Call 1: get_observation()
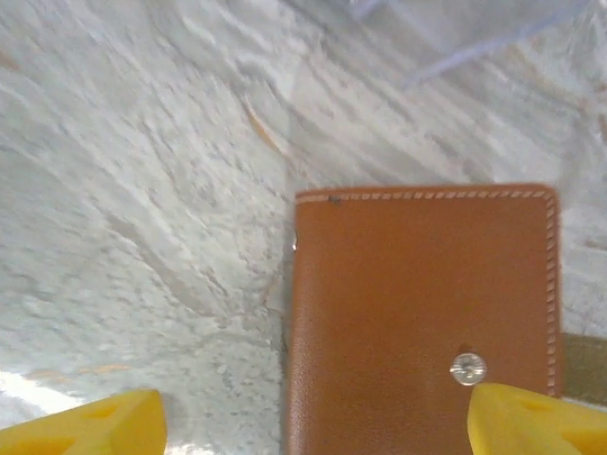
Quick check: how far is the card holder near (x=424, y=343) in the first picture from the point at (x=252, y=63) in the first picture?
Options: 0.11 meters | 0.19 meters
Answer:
0.11 meters
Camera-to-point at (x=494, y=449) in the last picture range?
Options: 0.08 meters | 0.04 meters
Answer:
0.08 meters
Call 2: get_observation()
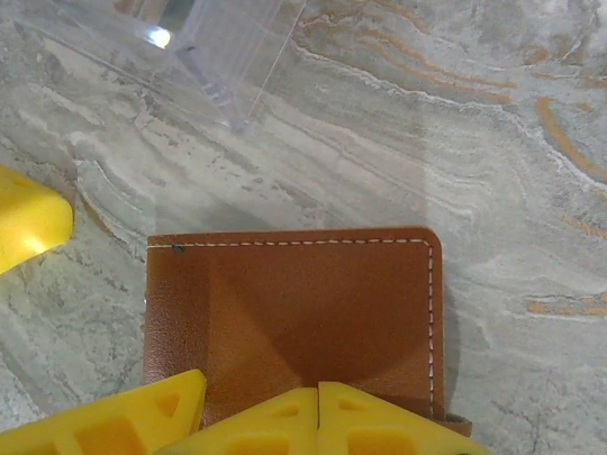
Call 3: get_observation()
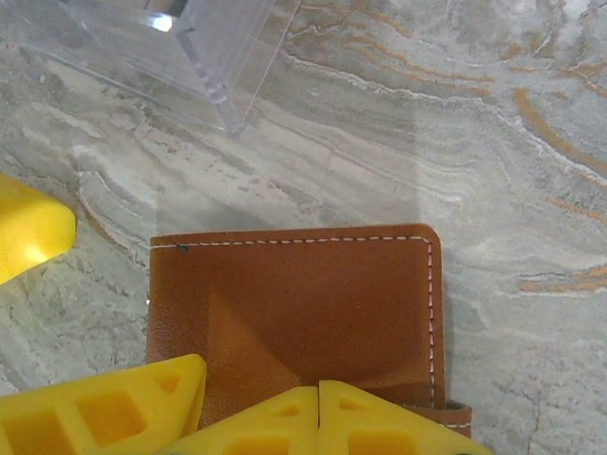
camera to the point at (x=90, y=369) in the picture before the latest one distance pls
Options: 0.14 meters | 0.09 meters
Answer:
0.14 meters
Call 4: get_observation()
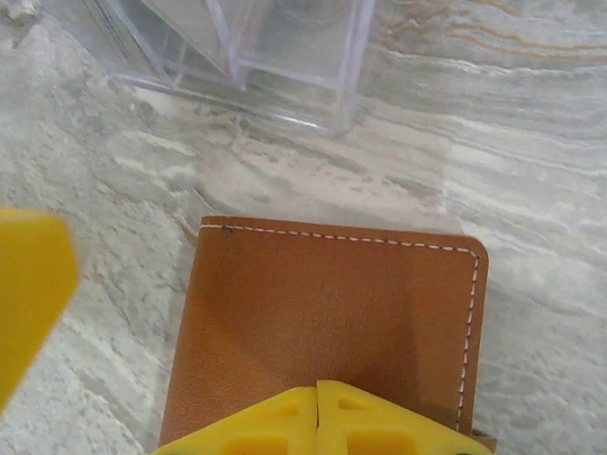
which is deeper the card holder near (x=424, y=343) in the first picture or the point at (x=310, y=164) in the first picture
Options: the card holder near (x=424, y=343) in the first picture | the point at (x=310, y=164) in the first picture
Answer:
the point at (x=310, y=164) in the first picture
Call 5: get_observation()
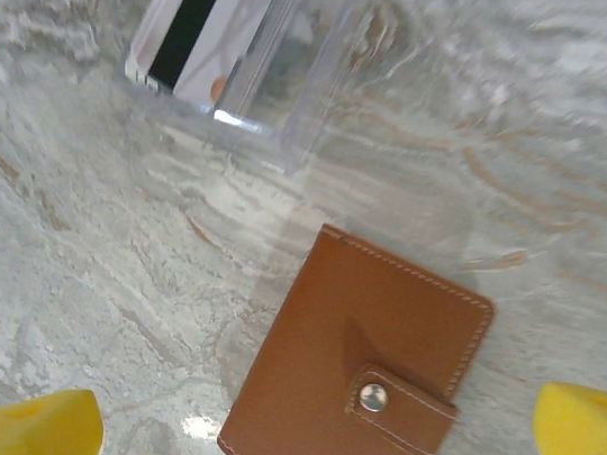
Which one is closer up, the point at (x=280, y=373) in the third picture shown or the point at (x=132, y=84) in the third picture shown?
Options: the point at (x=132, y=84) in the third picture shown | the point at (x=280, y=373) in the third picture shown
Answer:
the point at (x=280, y=373) in the third picture shown
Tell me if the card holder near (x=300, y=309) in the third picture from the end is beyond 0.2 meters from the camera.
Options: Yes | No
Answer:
No
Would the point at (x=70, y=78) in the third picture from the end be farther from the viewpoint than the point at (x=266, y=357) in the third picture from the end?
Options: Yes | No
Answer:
Yes
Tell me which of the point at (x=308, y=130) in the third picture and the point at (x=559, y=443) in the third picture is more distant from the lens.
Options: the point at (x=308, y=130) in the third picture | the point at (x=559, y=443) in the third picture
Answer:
the point at (x=308, y=130) in the third picture
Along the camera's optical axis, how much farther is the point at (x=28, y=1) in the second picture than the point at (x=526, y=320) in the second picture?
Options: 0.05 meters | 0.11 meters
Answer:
0.05 meters
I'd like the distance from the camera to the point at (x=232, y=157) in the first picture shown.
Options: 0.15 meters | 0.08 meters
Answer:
0.15 meters
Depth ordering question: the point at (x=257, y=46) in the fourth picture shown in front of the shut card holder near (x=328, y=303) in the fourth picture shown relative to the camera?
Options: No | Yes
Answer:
No
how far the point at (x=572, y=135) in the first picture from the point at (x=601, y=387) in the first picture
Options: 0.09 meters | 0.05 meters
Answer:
0.09 meters
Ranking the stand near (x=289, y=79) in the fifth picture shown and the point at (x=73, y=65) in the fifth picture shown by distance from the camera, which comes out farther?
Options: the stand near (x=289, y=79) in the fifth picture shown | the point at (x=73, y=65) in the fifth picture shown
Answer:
the point at (x=73, y=65) in the fifth picture shown
